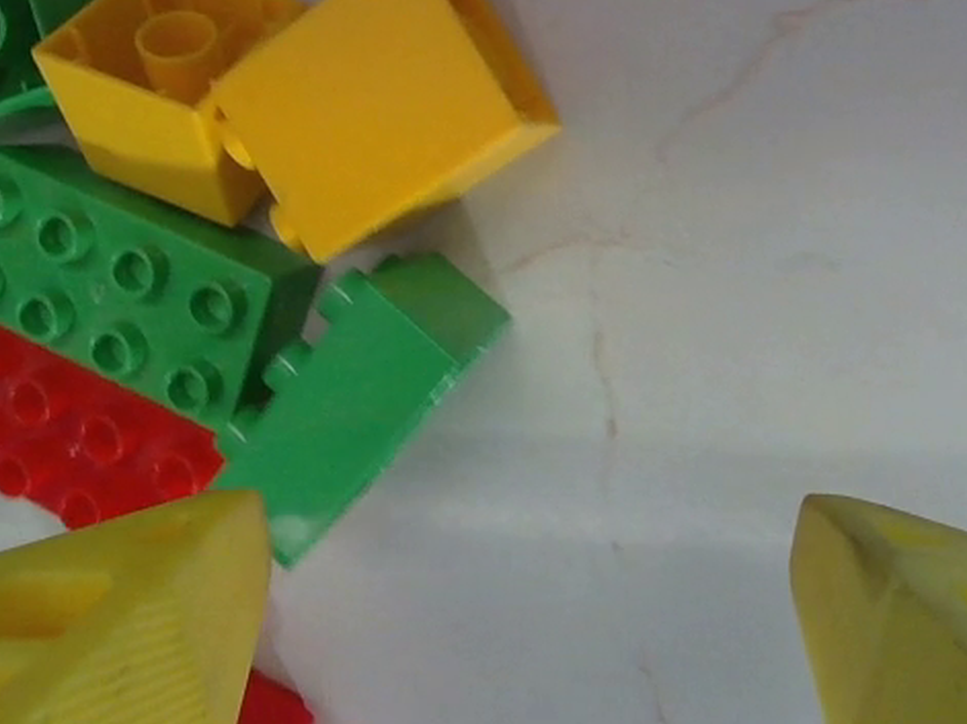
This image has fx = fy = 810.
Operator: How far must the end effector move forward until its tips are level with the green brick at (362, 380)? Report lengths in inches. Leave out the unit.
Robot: 1.2
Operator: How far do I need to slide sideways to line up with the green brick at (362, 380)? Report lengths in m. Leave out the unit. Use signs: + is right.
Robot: -0.026
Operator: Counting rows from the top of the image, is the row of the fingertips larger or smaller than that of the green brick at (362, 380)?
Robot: larger
